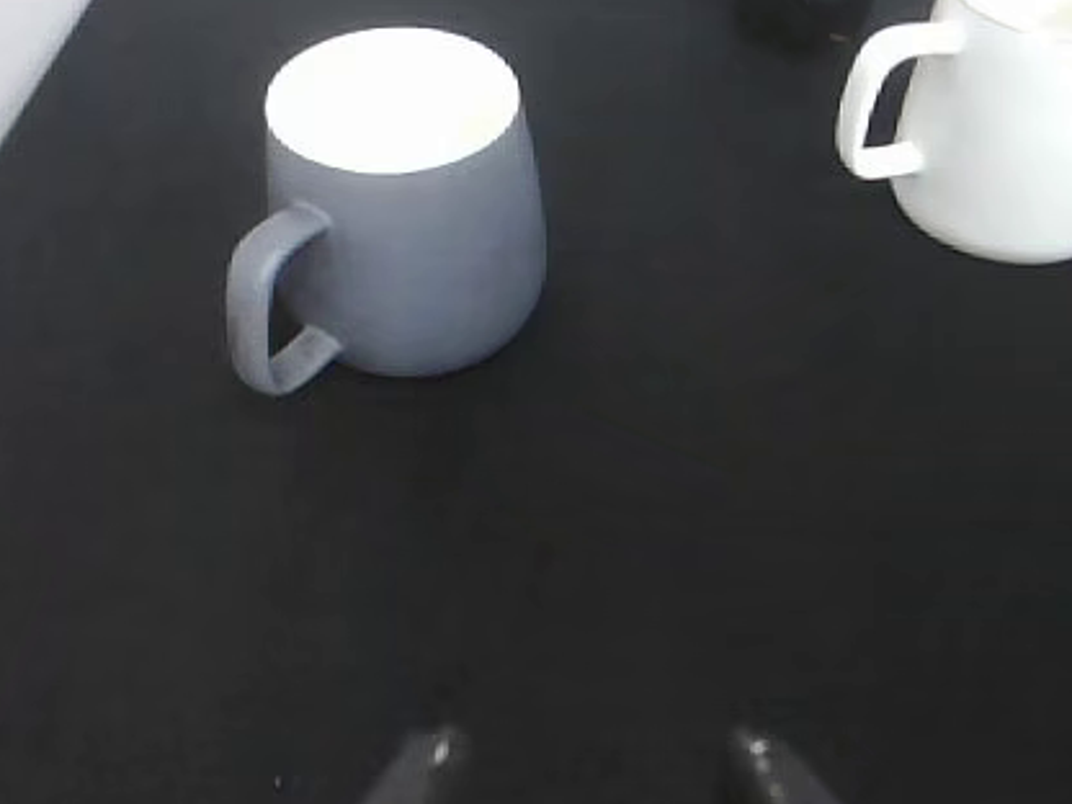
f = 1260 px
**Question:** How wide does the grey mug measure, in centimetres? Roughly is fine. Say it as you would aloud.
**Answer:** Nine centimetres.

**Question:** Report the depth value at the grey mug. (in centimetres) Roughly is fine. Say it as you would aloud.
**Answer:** Thirty-seven centimetres.

